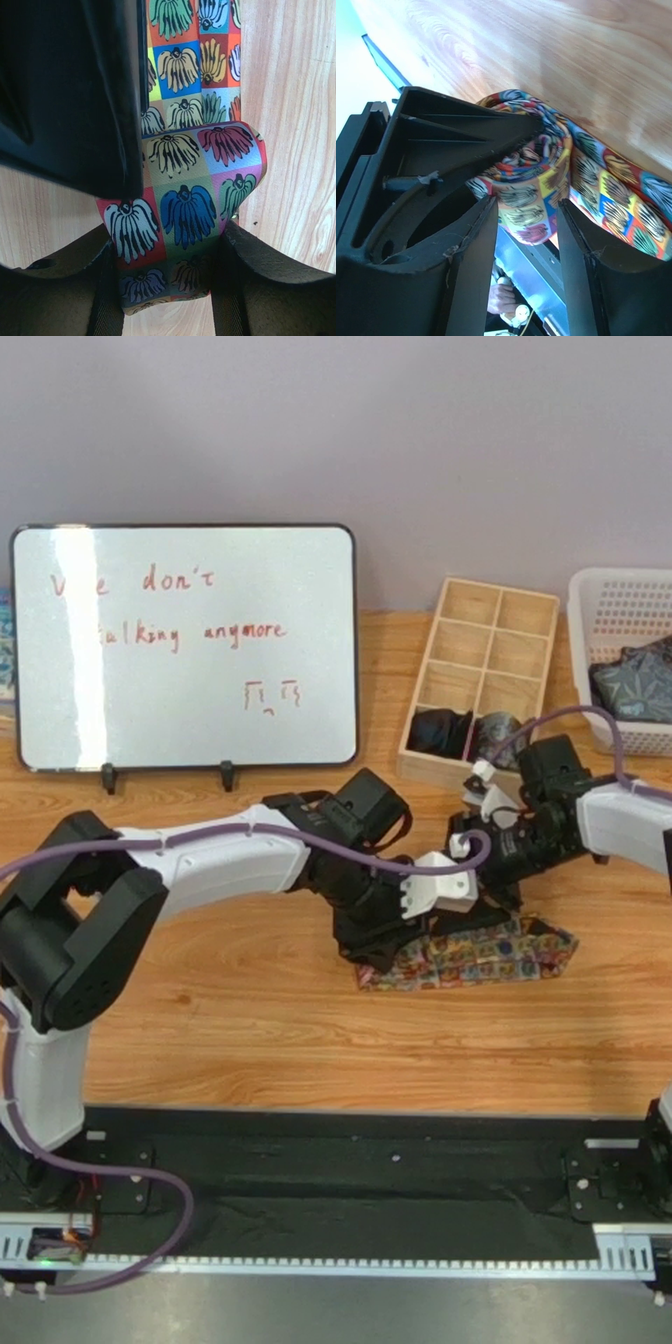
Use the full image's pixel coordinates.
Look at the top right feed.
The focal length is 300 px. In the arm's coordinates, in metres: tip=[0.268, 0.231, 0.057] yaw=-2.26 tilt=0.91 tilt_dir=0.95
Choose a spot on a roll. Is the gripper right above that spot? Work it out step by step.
Roll: at (533, 164)
Where the gripper would land: (561, 176)
Gap right in the picture: about -0.014 m
Gap up in the picture: about 0.003 m
Picture right, in the arm's axes = (cos(yaw), sin(yaw)) = (cos(-2.26), sin(-2.26)) = (-0.636, -0.772)
Picture up, in the arm's axes = (-sin(yaw), cos(yaw)) = (0.772, -0.636)
Move = gap right * picture right + gap up * picture up = -0.014 * (-0.636, -0.772) + 0.003 * (0.772, -0.636) = (0.011, 0.009) m
Target = tip + move = (0.268, 0.231) + (0.011, 0.009) = (0.279, 0.240) m
Length of the move = sqrt(0.011^2 + 0.009^2) = 0.014 m
Lined up (within 0.02 m)? 0.014 < 0.02, so yes
